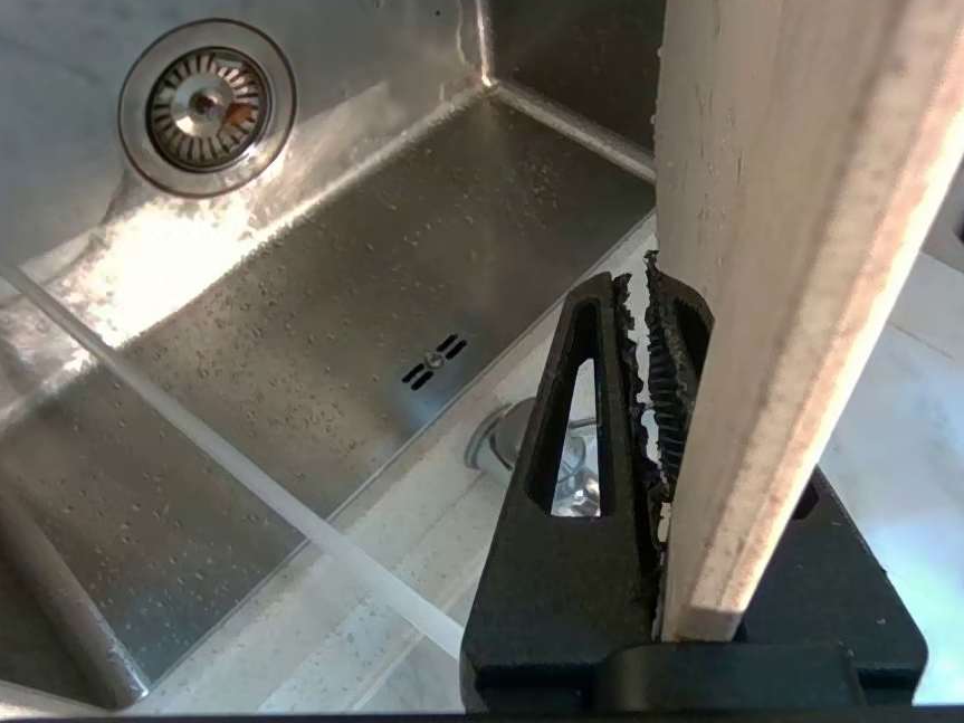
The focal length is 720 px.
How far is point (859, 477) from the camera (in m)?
0.56
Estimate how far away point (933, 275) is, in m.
0.69
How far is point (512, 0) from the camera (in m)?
0.57
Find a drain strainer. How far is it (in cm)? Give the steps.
Pixel: (206, 98)
Edges: (206, 21), (206, 196)
Span in pixels = 196 - 21 = 175 px
Physical span: about 11.2 cm
Distance from the camera = focal length * physical span / span in pixels = 720 * 11.2 / 175 = 46.1 cm
